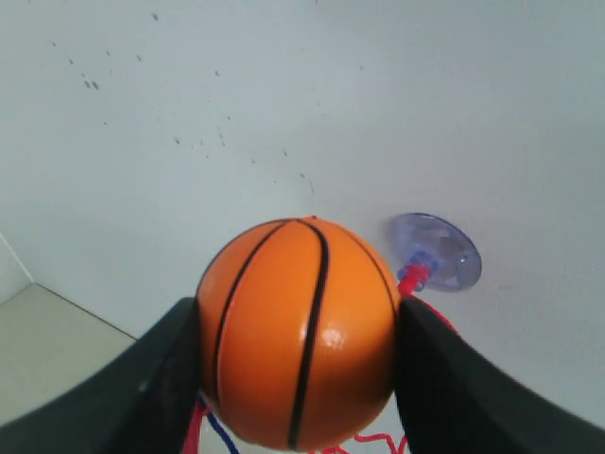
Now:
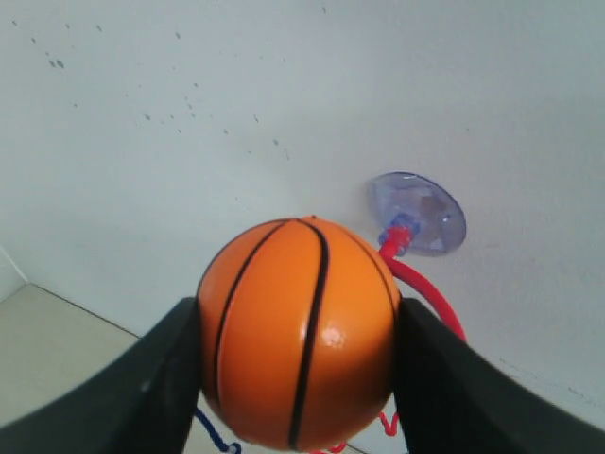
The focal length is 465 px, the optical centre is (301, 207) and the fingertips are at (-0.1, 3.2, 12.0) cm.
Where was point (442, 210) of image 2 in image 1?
[460, 251]
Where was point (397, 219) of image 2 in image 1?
[416, 257]
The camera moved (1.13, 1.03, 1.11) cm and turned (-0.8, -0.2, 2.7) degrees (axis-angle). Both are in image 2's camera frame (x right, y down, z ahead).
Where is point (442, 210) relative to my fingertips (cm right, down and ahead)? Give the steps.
In image 1: (460, 251)
Lens distortion: small
With the camera's turn undone = (460, 251) rotated by (0.8, 0.2, -2.7) degrees = (463, 237)
Disparity in y = 237 - 210 = 27 px
Pixels from centre = 237 - 207 = 30 px
Depth = (focal length * move down - pixels from centre * move ahead) / disparity = (465 * 1.03 - 30 * 1.11) / 27 = (478.95 - 33.3) / 27 = 445.65 / 27 = 16.5 cm
Right of the camera = (x - centre x) * depth / focal length = (442 - 301) * 16.5 / 465 = 5.0 cm
Down from the camera = (y - centre y) * depth / focal length = (210 - 207) * 16.5 / 465 = 0.1 cm
Offset = (right, down, depth) - fingertips = (5.0, 0.1, 16.5) - (-0.1, 3.2, 12.0) = (5.1, -3.1, 4.5) cm
Would the fingertips close on that exact spot? no
